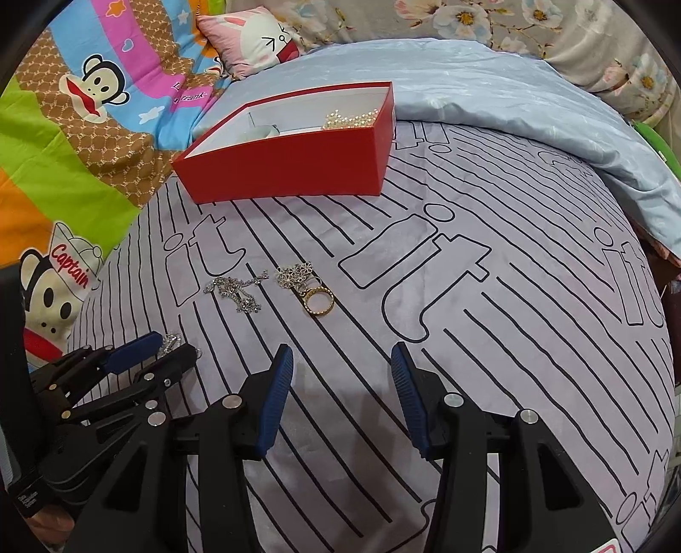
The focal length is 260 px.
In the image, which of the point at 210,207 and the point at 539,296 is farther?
the point at 210,207

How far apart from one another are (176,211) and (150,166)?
0.808ft

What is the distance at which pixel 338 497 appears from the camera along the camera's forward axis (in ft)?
0.345

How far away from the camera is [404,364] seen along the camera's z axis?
10.2cm

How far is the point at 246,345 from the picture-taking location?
0.540ft

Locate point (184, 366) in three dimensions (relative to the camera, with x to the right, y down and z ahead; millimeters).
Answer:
(-107, 55, 151)

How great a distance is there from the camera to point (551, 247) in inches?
6.28

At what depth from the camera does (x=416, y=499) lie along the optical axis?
98mm

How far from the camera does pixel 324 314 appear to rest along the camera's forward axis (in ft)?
0.549

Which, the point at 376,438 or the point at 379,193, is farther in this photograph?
the point at 379,193

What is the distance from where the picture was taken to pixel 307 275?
18.6 centimetres

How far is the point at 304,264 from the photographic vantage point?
192mm

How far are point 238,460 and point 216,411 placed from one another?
1.9cm

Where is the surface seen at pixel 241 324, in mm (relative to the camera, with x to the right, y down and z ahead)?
(-70, 27, 174)

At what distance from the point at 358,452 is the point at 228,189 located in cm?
26.4

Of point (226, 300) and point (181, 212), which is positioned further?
point (181, 212)

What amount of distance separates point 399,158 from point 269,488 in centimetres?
30.2

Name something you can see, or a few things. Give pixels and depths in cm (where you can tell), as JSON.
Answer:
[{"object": "pale blue quilt", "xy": [510, 93], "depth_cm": 29.8}, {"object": "gold ring", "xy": [319, 302]}, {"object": "grey striped bedcover", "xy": [468, 340], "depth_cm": 14.0}, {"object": "pink rabbit pillow", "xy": [255, 38]}]
